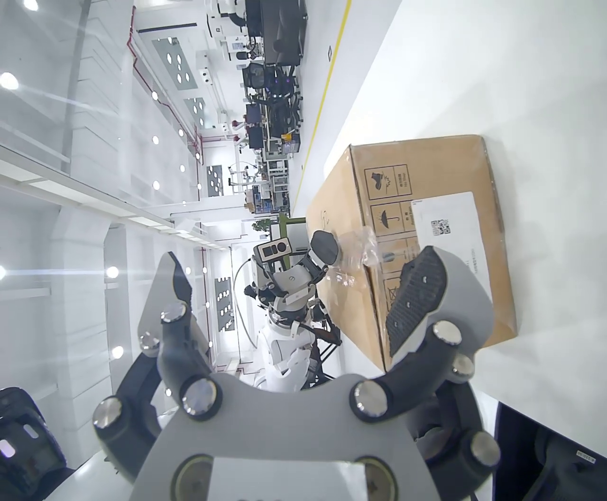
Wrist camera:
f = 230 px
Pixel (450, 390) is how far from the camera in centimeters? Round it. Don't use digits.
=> Seven centimetres
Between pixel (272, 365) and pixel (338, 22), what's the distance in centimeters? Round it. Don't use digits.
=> Three hundred eighteen centimetres
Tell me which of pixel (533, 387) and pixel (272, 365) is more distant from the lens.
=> Pixel (272, 365)
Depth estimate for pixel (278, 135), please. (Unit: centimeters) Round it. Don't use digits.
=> Four hundred eighty-two centimetres
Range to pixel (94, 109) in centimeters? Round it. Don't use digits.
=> Three hundred ninety-six centimetres
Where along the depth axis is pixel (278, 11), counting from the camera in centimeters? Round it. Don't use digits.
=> Three hundred nineteen centimetres
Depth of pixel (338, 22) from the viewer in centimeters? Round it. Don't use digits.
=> Two hundred twenty-three centimetres
